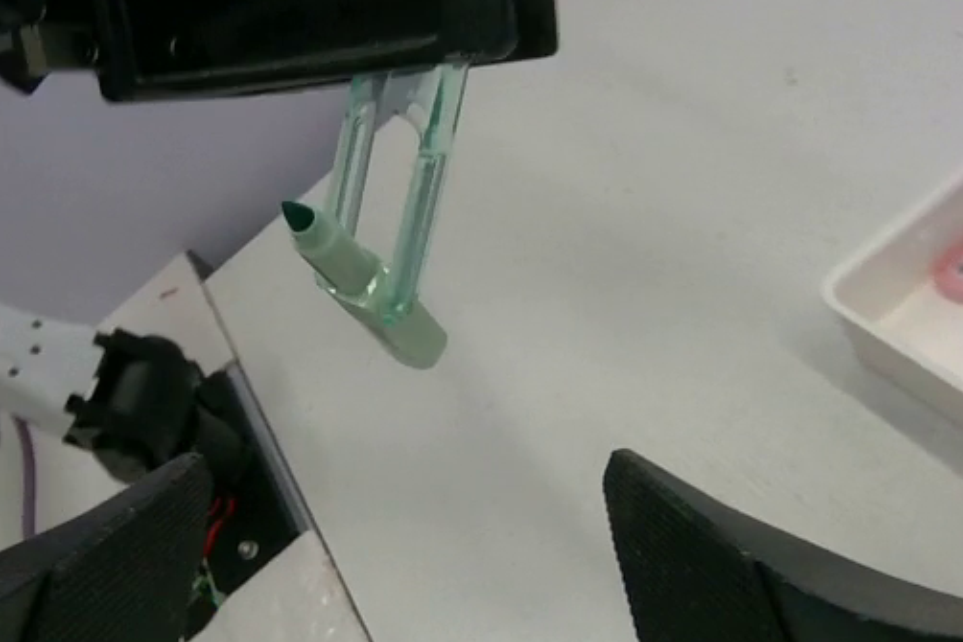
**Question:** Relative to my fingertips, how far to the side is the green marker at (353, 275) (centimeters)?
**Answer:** 1.2 cm to the left

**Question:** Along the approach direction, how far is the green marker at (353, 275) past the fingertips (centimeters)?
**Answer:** 3.9 cm

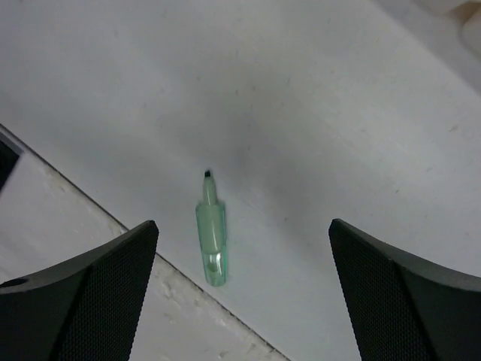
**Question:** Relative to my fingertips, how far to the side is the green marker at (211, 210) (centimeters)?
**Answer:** 3.1 cm to the left

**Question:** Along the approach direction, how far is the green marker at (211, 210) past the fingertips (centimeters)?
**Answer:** 7.6 cm

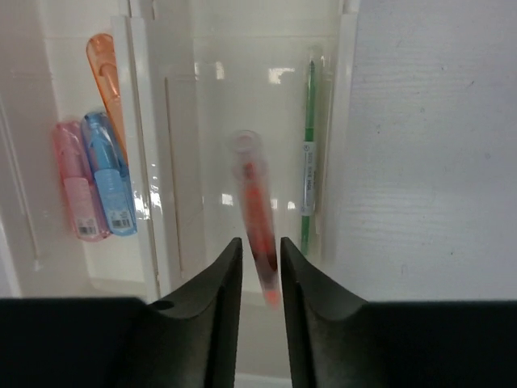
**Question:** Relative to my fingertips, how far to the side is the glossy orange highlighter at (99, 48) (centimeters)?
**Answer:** 9.7 cm to the left

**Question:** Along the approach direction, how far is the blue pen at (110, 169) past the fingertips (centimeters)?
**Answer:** 6.7 cm

